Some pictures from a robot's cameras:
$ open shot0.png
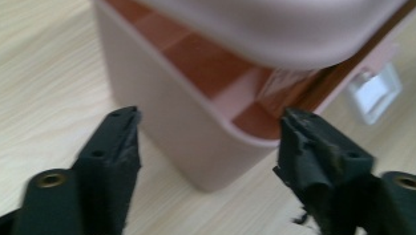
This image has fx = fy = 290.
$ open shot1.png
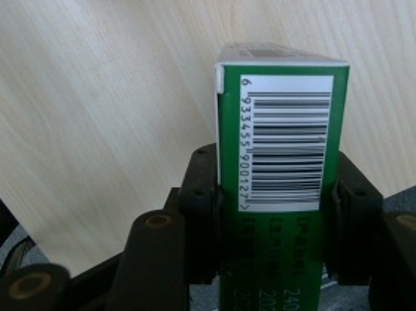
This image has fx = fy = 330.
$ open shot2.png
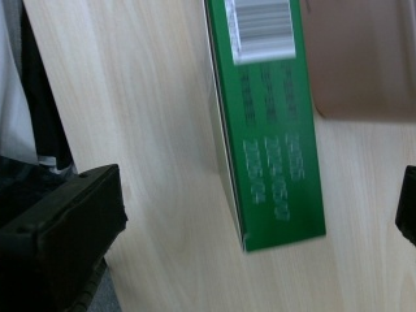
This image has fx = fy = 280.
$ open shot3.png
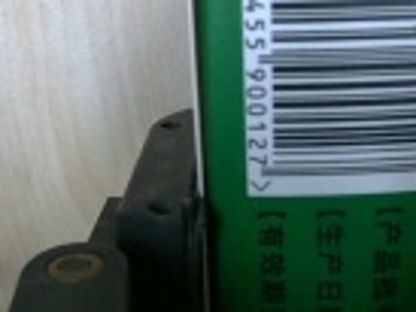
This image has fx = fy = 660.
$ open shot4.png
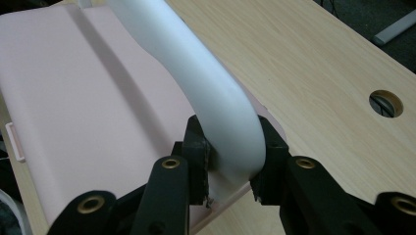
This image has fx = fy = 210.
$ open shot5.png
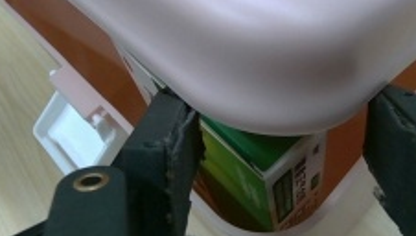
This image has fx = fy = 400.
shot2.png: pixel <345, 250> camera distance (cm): 23.8
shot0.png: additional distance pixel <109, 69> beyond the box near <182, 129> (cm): 3.8
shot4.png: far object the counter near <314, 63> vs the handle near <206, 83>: counter
